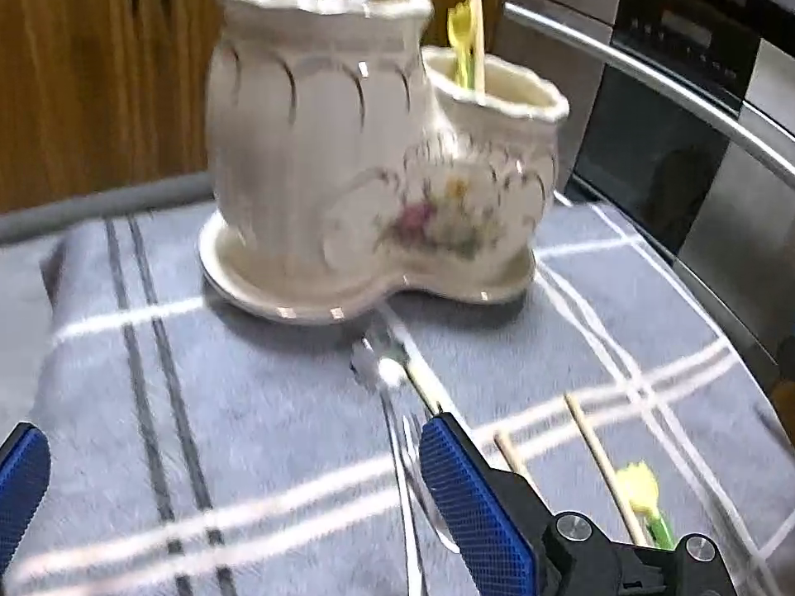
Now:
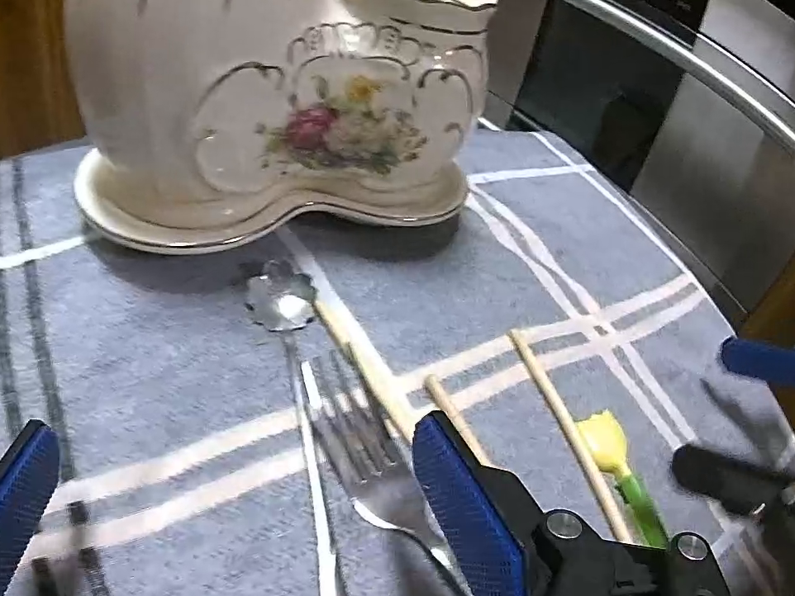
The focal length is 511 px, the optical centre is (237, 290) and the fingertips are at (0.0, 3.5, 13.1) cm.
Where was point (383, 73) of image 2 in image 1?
[475, 175]
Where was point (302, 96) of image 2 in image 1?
[411, 195]
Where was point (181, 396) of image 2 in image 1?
[299, 442]
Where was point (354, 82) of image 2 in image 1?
[452, 183]
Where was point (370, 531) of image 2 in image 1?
[449, 555]
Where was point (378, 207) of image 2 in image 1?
[462, 286]
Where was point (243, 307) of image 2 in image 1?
[348, 368]
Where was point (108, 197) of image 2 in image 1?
[234, 268]
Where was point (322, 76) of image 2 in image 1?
[427, 178]
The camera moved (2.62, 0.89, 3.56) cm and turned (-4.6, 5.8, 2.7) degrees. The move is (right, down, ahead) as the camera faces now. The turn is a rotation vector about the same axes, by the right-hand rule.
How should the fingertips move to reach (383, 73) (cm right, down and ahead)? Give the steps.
In image 1: (475, 175)
Lens distortion: too large to triangulate
Depth ≈ 16.5 cm
Right of the camera ≈ 5.2 cm
Down from the camera ≈ -7.7 cm
From the fingertips = (right, down, depth) - fingertips = (5.2, -7.7, 16.5) - (0.0, 3.5, 13.1) = (5.2, -11.2, 3.4) cm
Between the fingers? no
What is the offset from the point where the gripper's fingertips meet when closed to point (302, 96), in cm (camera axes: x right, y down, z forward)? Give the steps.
In image 1: (411, 195)
Lens distortion: too large to triangulate
Depth ≈ 16.5 cm
Right of the camera ≈ 2.2 cm
Down from the camera ≈ -6.6 cm
From the fingertips = (right, down, depth) - fingertips = (2.2, -6.6, 16.5) - (0.0, 3.5, 13.1) = (2.2, -10.1, 3.4) cm
Between the fingers? no
